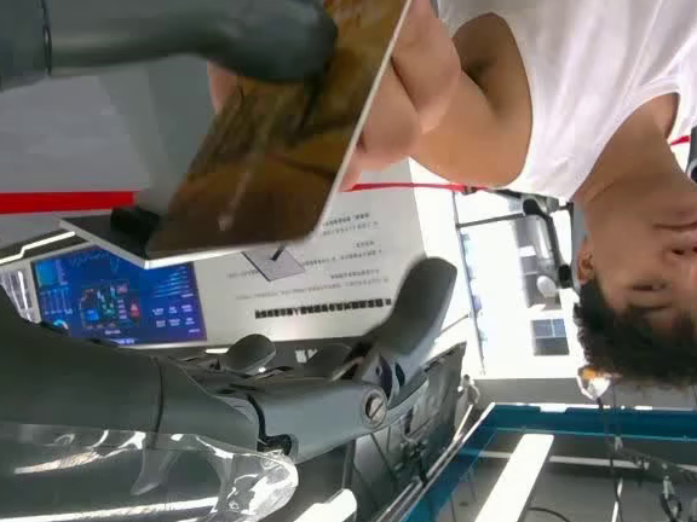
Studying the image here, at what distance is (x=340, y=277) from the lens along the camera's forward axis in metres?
6.535

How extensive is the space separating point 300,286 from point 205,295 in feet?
4.899

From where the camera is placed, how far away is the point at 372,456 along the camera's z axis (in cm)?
298.8

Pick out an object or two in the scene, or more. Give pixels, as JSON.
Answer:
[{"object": "ID card", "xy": [283, 129]}]

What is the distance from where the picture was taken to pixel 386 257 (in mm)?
6303

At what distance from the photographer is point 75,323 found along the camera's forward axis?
801.9 centimetres

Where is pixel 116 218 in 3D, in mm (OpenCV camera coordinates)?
(-536, -99, 1167)

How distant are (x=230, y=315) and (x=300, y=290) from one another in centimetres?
115.9

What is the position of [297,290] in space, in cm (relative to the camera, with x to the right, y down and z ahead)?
(-67.7, 38.6, 675.8)

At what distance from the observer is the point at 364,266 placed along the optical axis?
6411 millimetres

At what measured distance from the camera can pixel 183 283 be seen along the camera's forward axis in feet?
23.887

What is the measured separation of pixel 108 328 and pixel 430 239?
5.111 metres

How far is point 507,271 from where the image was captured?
6241 millimetres

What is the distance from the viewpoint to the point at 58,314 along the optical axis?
26.687 ft
